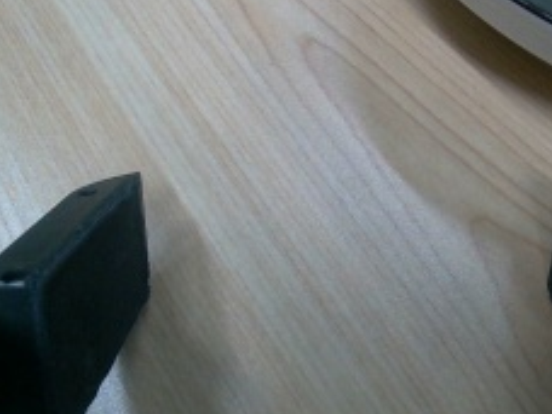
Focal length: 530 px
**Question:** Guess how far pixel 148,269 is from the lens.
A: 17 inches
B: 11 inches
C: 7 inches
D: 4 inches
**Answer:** D

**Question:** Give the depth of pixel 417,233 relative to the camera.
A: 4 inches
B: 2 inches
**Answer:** A

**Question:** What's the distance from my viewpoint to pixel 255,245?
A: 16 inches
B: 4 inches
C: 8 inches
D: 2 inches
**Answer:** B

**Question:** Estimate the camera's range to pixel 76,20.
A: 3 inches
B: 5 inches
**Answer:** B

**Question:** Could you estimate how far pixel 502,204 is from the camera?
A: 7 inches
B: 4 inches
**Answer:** B

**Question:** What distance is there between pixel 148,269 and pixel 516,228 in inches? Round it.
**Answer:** 3 inches

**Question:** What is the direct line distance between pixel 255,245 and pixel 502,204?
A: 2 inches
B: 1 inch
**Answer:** A

